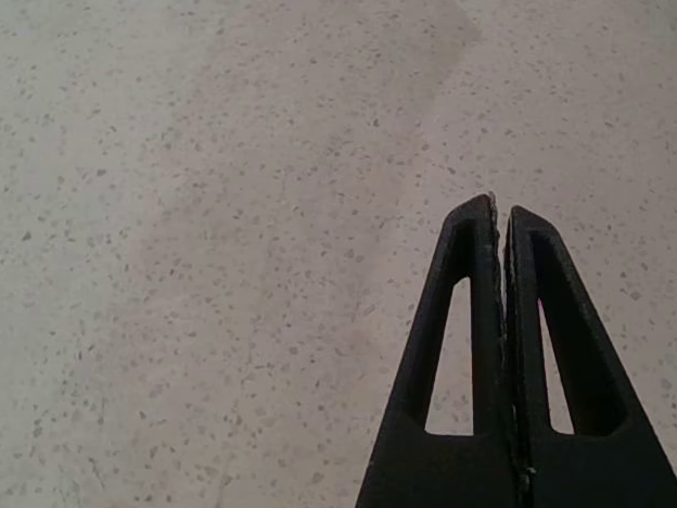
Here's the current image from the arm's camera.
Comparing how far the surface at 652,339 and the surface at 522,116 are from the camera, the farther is the surface at 522,116.
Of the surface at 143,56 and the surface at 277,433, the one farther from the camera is the surface at 143,56.
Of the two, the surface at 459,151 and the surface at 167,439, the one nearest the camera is the surface at 167,439.
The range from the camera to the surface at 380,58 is 386 mm.
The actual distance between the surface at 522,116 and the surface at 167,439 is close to 229 mm.
